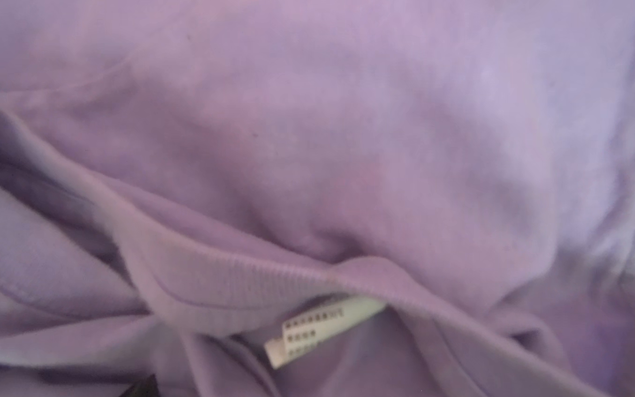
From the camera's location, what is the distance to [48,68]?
0.091 meters

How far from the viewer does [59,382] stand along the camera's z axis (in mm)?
86

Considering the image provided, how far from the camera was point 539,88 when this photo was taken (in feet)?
0.239

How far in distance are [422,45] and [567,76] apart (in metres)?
0.034

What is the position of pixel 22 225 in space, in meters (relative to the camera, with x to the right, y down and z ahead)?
(-0.073, 0.007, 0.077)

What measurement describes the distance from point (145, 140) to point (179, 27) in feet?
0.096

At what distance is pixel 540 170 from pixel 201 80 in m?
0.085

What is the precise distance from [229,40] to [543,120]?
77 millimetres

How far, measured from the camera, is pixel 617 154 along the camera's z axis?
3.10 inches

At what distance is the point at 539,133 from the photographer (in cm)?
7.4

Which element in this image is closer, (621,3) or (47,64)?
(621,3)

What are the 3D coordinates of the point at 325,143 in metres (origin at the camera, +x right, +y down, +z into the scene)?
(0.002, -0.013, 0.080)

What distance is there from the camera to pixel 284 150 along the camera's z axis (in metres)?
0.081

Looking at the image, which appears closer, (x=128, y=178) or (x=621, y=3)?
(x=621, y=3)

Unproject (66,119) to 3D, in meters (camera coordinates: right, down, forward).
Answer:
(-0.071, -0.021, 0.089)

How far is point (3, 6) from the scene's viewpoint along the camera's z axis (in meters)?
0.090

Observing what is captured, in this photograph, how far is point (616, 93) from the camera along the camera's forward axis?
0.074 m

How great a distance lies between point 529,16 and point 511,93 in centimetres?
1.5

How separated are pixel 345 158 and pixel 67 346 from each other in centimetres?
8.4

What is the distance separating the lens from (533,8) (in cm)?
6.9
